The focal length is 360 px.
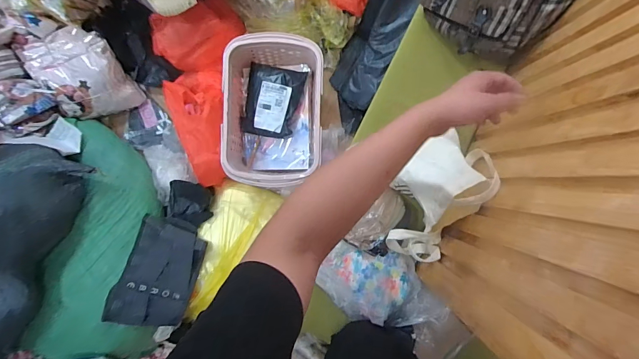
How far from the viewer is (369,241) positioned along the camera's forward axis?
0.879 m

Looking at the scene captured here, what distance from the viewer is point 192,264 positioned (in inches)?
47.63

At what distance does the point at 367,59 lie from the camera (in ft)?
4.102

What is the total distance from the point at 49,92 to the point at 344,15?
1.029 metres

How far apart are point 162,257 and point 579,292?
44.14 inches

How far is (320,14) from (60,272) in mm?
1199

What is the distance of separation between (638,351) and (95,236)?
4.329ft

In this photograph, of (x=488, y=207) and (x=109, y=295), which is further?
(x=109, y=295)

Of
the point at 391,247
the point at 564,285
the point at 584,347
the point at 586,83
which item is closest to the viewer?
the point at 584,347

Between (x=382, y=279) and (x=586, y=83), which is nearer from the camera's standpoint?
(x=586, y=83)

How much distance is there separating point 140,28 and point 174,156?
46.5 centimetres

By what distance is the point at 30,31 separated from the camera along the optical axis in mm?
1165

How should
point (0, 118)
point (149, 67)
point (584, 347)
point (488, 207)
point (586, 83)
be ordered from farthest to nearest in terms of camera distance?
point (149, 67) > point (0, 118) > point (488, 207) > point (586, 83) > point (584, 347)

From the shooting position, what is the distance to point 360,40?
1.256 metres

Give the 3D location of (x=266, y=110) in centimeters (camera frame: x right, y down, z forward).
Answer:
(-17.5, -22.6, 117.0)

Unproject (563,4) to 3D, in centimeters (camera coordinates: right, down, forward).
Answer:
(51.5, -37.1, 75.6)

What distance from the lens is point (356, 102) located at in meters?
1.262

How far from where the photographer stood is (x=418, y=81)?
0.978 m

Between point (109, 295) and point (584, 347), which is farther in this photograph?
point (109, 295)

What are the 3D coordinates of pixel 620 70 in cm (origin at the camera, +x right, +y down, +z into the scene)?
(43.6, -15.7, 51.8)

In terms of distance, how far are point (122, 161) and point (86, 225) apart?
9.59 inches

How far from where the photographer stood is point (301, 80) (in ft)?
3.867

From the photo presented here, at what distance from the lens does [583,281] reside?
16.40 inches
